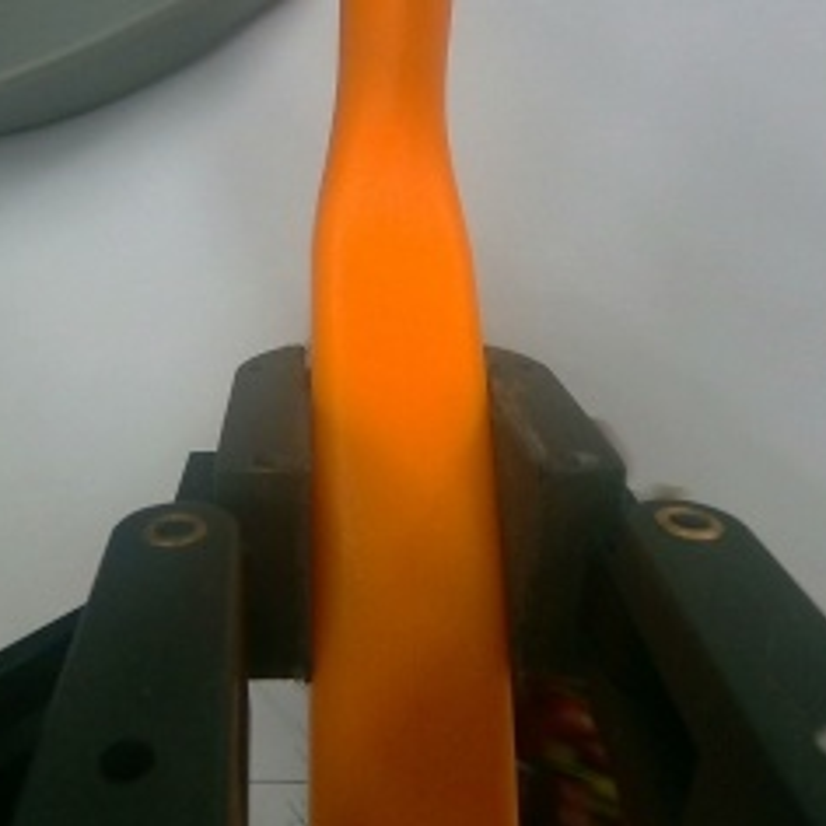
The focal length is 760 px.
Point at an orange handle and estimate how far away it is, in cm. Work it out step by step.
Pixel: (411, 705)
Edges: (313, 420), (488, 420)
Size in pixels = 488 - 313 = 175 px
True size ≈ 1.9 cm
Distance from the camera = focal length * true size / size in pixels = 760 * 1.9 / 175 = 8.3 cm
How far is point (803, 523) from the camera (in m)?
0.143
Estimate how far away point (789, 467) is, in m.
0.147
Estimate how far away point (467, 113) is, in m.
0.190
